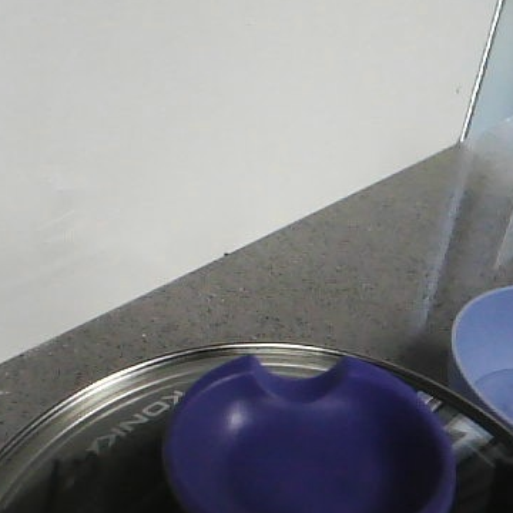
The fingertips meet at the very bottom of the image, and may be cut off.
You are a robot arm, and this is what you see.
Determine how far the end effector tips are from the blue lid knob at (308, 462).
About 4.0 centimeters.
